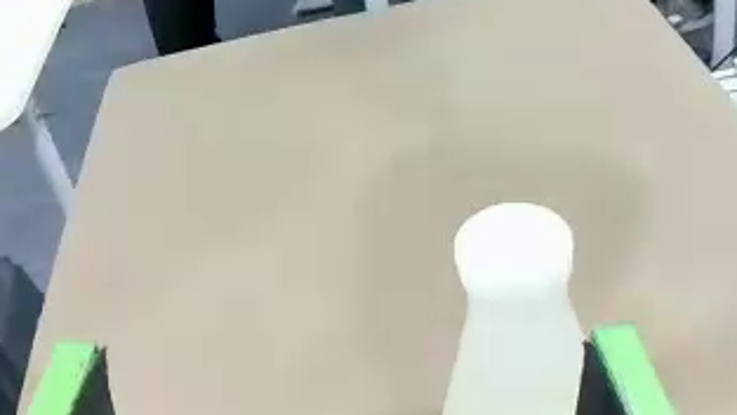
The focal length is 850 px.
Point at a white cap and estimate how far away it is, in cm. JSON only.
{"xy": [512, 251], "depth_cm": 35.7}
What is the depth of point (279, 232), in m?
0.669
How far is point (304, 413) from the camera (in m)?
0.514
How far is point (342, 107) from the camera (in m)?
0.807
